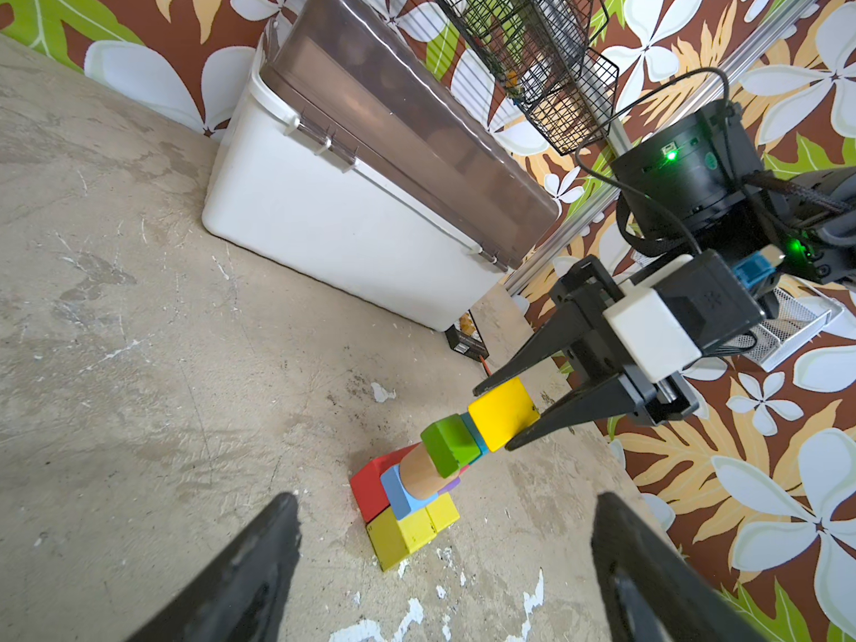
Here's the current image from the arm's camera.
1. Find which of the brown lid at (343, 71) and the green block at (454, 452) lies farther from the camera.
The brown lid.
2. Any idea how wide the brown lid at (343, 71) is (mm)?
86 mm.
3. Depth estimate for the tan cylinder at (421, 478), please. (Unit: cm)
23.9 cm.
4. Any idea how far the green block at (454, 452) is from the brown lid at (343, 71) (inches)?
10.6 in.
